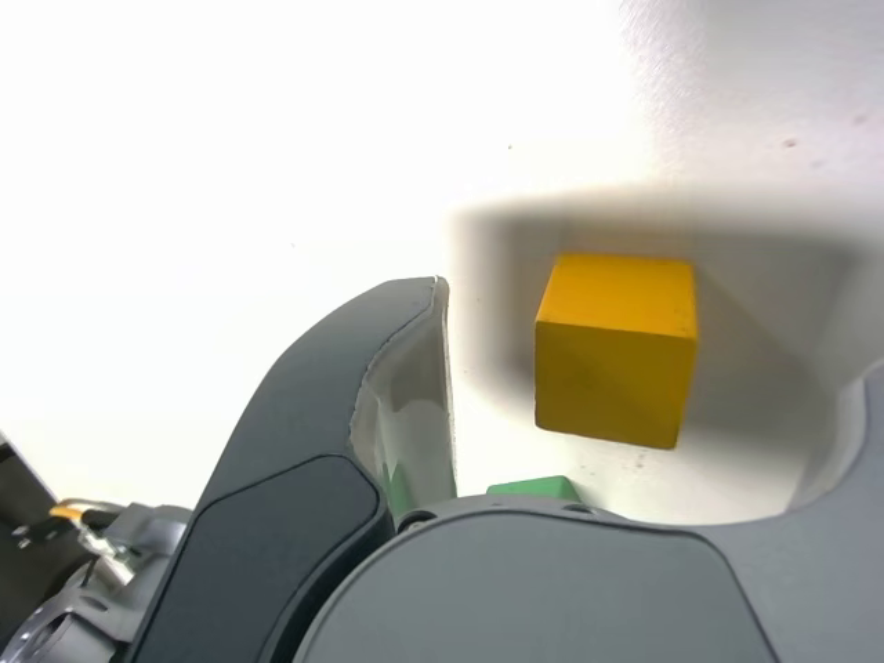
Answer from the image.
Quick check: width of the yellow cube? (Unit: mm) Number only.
40
